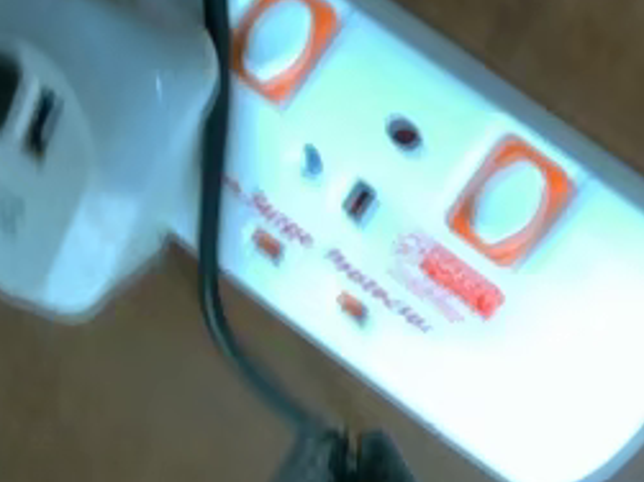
Which is closer to where the photo was taken from, the point at 188,432 or the point at 398,342? Answer: point at 398,342
What distance is there between the point at 270,224 and the point at 175,252 (millimetres)? Answer: 56
Give me the depth of the point at 270,224. (Unit: millimetres) Answer: 179
Order the point at 250,175 and the point at 175,252 by distance to the camera: which is closest? Answer: point at 250,175
Could you work out the distance between the point at 188,432 and the point at 365,106 (millimetres)? Answer: 133
